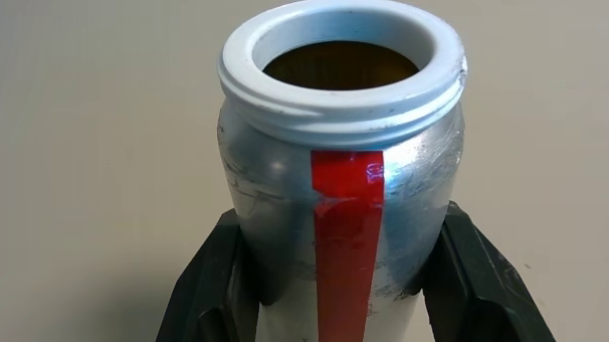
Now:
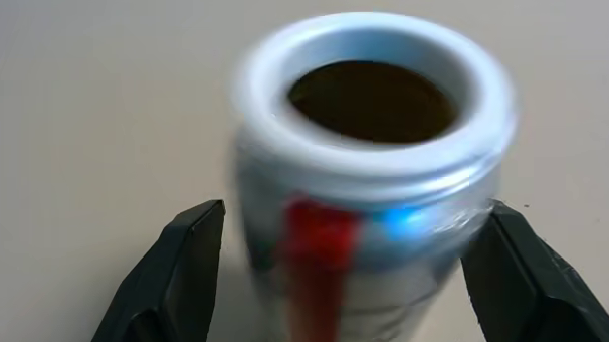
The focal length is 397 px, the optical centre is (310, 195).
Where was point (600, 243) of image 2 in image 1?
[591, 303]
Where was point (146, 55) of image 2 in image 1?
[160, 112]
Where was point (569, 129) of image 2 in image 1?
[562, 183]
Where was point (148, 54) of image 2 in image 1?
[162, 111]
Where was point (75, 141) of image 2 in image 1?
[97, 203]
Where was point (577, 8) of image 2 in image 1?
[569, 55]
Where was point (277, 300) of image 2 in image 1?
on the gripper
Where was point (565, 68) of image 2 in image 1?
[558, 119]
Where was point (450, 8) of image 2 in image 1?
hidden
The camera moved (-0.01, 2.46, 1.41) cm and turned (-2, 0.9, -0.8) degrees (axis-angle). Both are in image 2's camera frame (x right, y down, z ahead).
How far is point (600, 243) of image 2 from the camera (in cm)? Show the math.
Match in image 1: (591, 303)
Lens distortion: small
With the camera's turn undone = (591, 303) rotated by (2, -0.9, 0.8) degrees = (578, 291)
Shift in y = 291 - 243 = 48 px
Pixels from centre = 291 - 195 = 96 px
Depth = (focal length · move down - pixels from centre · move ahead) / shift = (397 · 2.46 - 96 · 1.41) / 48 = (976.62 - 135.36) / 48 = 841.26 / 48 = 17.5 cm
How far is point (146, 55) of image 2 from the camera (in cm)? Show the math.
Match in image 1: (160, 112)
Lens distortion: small
With the camera's turn undone = (160, 112) rotated by (2, -0.9, 0.8) degrees = (153, 95)
Shift in y = 95 - 55 = 40 px
Pixels from centre = 95 - 195 = -100 px
Depth = (focal length · move down - pixels from centre · move ahead) / shift = (397 · 2.46 - (-100) · 1.41) / 40 = (976.62 - (-141)) / 40 = 1117.62 / 40 = 27.9 cm
